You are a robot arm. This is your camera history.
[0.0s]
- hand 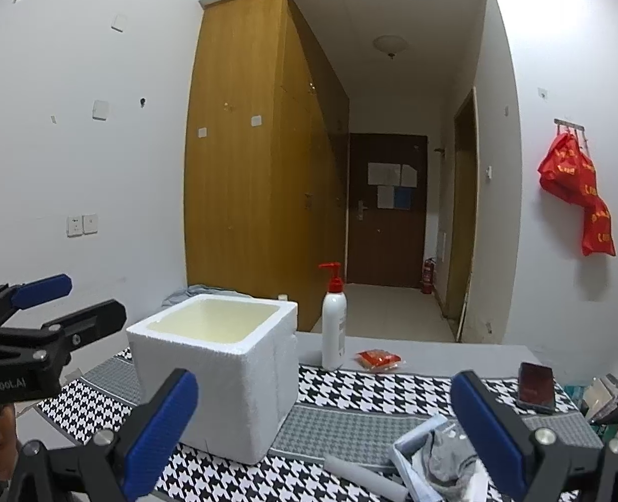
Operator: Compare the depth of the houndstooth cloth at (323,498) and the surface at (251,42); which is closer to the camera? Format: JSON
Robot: {"result": "houndstooth cloth at (323,498)"}
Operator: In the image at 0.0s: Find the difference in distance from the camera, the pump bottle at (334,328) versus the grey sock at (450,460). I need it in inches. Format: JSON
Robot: {"result_in": 10.7}
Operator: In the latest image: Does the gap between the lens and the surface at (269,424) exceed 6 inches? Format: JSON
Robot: {"result": true}
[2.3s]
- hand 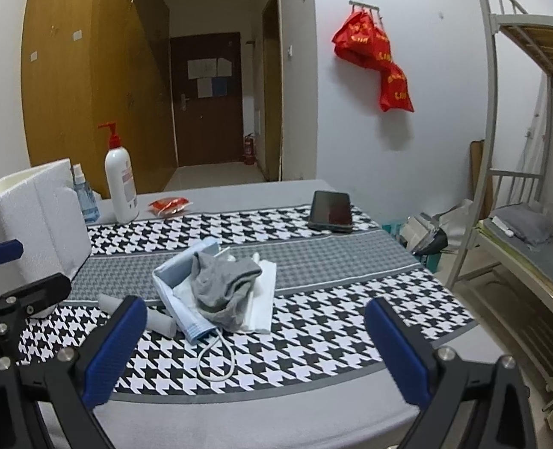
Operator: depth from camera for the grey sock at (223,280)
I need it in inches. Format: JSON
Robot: {"result_in": 10.3}
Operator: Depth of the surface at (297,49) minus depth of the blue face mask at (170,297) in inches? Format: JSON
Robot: {"result_in": 47.6}
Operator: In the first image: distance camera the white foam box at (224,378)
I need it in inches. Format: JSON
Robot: {"result_in": 11.1}
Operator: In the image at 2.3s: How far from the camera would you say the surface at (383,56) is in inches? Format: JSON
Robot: {"result_in": 43.7}
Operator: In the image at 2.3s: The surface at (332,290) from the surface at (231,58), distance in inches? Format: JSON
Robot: {"result_in": 154.5}
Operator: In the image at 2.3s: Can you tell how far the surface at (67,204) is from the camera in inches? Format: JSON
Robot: {"result_in": 11.5}
